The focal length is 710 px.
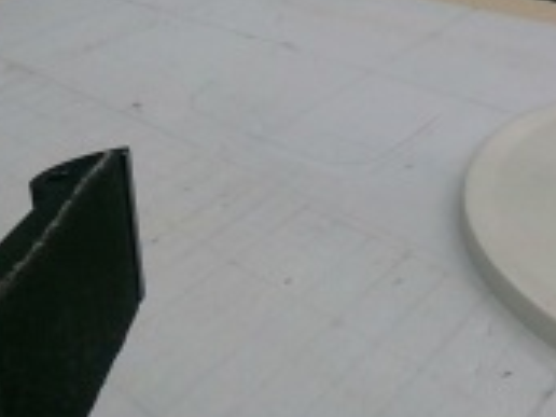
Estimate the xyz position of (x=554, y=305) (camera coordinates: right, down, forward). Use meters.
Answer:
(0.098, 0.034, 0.245)

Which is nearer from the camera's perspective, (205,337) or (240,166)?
(205,337)

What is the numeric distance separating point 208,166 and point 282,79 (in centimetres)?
10.3

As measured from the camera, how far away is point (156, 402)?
0.813ft

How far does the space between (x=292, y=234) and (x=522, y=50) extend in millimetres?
230

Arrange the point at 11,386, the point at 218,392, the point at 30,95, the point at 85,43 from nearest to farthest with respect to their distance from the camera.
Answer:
the point at 11,386
the point at 218,392
the point at 30,95
the point at 85,43

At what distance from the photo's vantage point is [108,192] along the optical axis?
3.67 inches

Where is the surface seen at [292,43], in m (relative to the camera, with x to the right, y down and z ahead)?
(0.011, -0.117, 0.490)

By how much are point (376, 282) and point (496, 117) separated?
147 mm

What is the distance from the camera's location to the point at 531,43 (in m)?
0.45

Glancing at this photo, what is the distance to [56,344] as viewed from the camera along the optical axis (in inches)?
3.02

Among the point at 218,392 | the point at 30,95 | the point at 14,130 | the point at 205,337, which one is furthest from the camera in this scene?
the point at 30,95

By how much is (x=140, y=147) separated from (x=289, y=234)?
12.0 centimetres

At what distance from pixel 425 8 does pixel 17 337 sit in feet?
1.64

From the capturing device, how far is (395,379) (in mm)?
243

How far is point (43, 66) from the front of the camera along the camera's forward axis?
0.50m

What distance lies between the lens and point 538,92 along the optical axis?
395 millimetres

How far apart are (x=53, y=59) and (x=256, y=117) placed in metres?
0.19

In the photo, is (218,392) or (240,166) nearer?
(218,392)

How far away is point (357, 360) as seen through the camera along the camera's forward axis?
25.2cm

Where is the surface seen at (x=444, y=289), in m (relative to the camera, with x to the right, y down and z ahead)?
(0.066, 0.031, 0.275)

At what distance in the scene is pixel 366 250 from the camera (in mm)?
299
